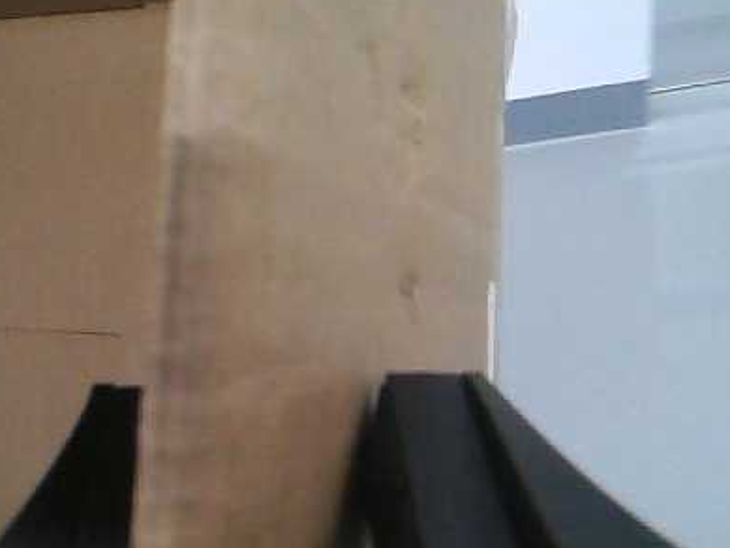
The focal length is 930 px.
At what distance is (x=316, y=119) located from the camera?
9.4 centimetres

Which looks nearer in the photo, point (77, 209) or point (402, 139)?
point (402, 139)

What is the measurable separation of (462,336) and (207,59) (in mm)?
113

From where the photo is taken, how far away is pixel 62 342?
348mm

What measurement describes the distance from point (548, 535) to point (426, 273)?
0.073 metres

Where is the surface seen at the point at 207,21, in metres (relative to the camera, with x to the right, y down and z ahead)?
(-0.013, -0.021, 0.075)

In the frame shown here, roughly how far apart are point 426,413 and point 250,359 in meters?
0.026

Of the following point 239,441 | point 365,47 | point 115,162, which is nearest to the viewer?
point 239,441

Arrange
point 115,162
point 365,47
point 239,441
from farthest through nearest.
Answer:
point 115,162
point 365,47
point 239,441

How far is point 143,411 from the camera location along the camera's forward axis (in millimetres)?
72

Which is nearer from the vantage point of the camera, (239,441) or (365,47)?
(239,441)

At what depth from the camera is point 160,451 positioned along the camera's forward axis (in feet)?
0.231

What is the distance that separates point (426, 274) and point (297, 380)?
0.063 m

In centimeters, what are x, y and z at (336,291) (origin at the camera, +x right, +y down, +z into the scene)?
(-0.3, 0.2, 10.2)

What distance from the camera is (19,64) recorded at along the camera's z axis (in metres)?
0.361

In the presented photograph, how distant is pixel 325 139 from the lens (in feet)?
0.320

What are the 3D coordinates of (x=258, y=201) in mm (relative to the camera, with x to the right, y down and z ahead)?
(-9, -6, 81)

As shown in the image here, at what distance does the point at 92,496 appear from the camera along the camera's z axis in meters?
0.086

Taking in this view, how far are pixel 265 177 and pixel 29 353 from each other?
295mm

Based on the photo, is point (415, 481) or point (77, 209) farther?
point (77, 209)

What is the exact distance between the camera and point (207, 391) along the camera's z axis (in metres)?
0.073

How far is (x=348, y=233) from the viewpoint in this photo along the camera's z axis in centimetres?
10.7
